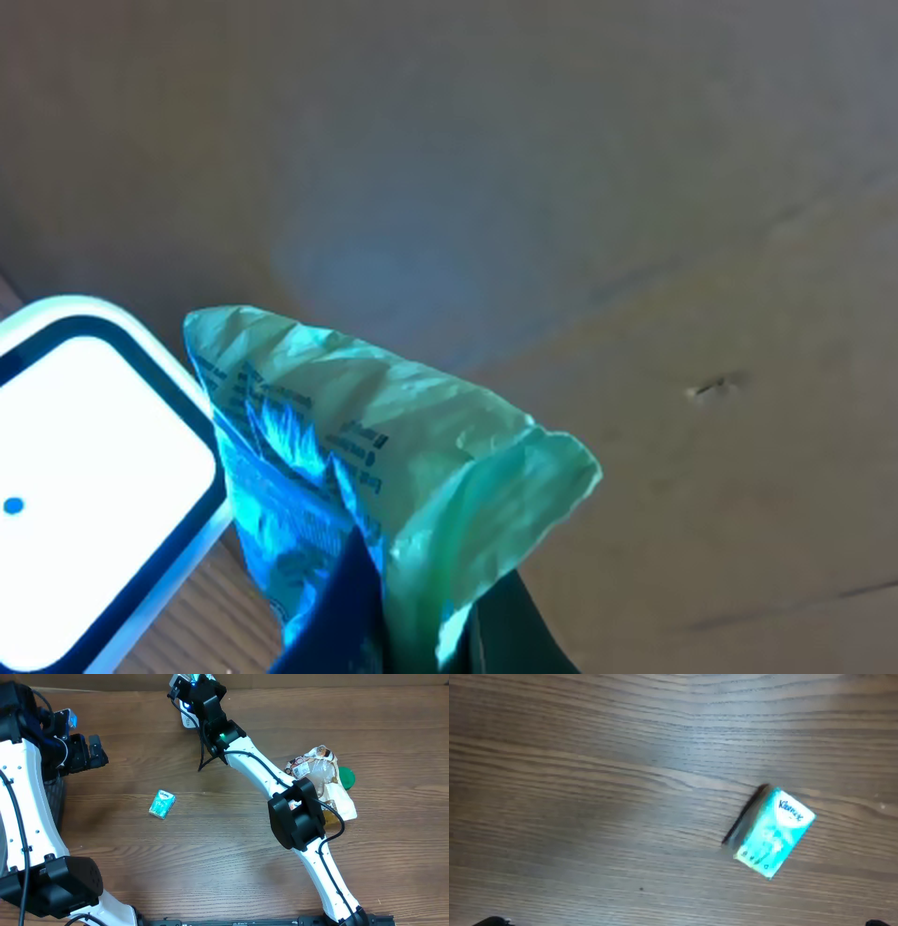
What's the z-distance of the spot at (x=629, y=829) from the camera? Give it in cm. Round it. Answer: The spot at (x=629, y=829) sits about 33 cm away.
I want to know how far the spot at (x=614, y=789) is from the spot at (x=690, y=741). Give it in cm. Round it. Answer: I'd say 8 cm.
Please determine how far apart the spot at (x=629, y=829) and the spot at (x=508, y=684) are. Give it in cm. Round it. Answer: It's about 16 cm.
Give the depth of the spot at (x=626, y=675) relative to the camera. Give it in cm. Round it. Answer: About 31 cm.
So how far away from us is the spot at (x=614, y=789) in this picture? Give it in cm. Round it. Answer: It's 33 cm away.
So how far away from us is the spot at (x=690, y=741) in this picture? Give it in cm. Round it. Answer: Estimated at 33 cm.
